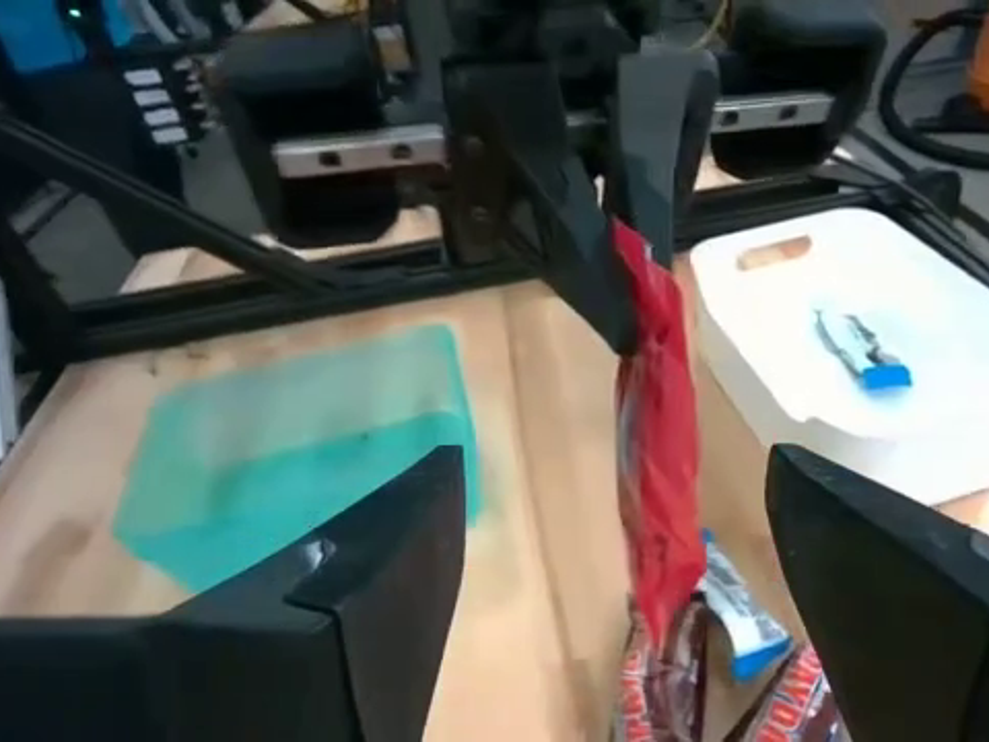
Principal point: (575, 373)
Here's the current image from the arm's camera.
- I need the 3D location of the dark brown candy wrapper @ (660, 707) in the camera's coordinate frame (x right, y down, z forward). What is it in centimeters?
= (3.6, 14.1, 27.7)
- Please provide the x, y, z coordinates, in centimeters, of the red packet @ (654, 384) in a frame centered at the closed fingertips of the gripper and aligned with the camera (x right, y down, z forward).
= (0.8, -1.5, 4.2)
